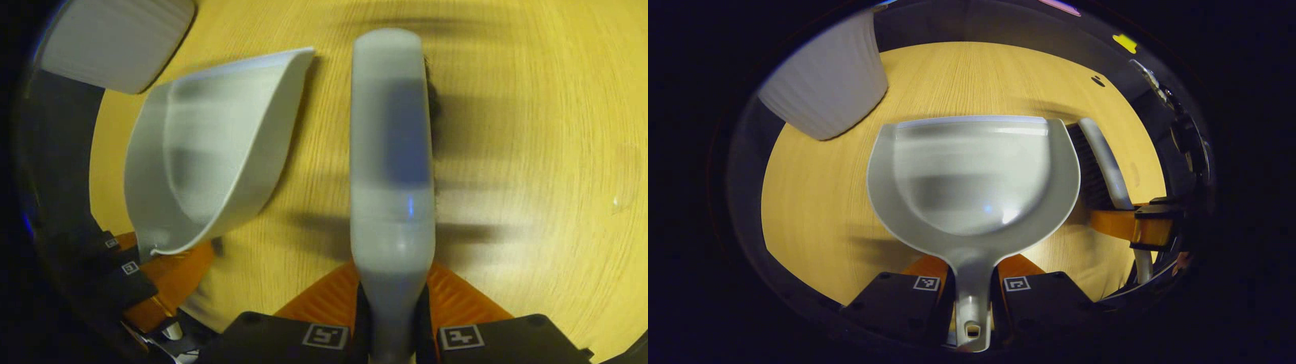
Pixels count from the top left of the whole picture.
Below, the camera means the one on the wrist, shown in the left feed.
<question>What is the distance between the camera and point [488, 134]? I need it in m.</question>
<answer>around 0.117 m</answer>
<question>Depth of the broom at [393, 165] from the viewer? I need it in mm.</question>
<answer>around 99 mm</answer>
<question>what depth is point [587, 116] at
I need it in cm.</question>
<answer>around 8.6 cm</answer>
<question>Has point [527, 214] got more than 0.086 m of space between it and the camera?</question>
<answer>yes</answer>
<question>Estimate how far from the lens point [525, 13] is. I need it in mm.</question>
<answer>around 96 mm</answer>
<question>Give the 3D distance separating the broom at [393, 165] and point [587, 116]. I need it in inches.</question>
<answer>around 5.4 in</answer>
